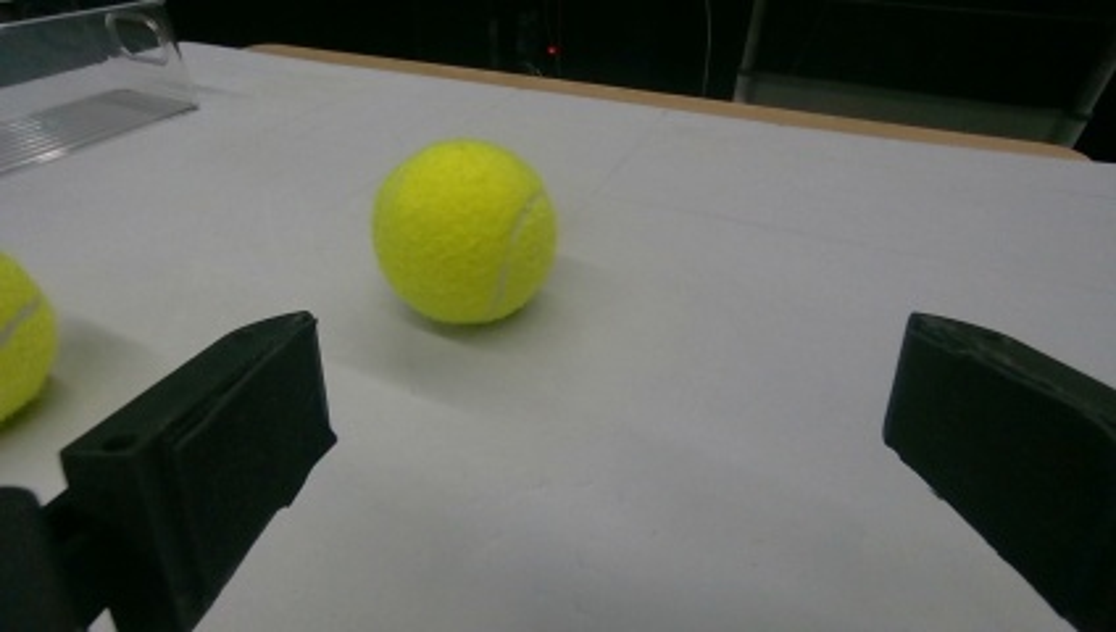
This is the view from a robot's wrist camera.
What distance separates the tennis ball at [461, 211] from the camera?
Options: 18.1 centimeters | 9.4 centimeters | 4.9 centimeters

18.1 centimeters

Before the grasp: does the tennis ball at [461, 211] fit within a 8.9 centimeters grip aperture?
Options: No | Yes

Yes

